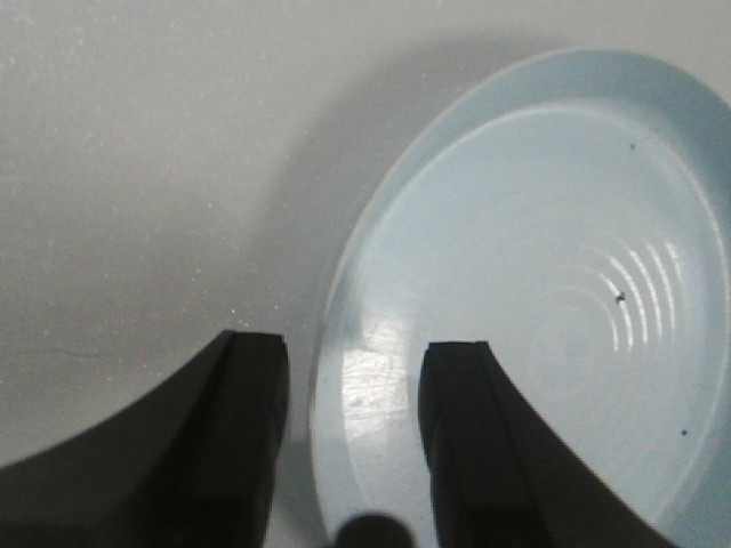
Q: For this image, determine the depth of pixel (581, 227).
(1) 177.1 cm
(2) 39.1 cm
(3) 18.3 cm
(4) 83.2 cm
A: 3
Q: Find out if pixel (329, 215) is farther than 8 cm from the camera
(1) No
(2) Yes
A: 2
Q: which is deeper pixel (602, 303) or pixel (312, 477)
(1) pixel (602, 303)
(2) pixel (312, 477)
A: 1
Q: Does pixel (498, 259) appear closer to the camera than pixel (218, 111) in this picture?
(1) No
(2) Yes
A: 1
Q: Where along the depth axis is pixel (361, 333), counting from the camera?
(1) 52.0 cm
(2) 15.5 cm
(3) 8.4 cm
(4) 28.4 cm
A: 2
